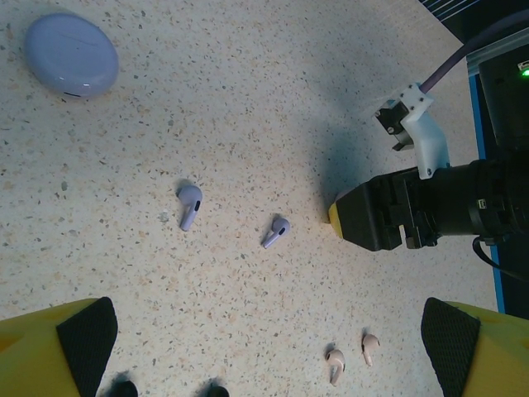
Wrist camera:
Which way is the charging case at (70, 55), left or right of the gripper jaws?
In this image, the charging case sits on the gripper's left.
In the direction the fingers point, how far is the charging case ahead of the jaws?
Along where the gripper points, the separation between its tips and the charging case is 13.3 cm.
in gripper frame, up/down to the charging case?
Measured in the wrist cam image, the charging case's vertical distance from the end effector's aim line is 6.2 cm up.
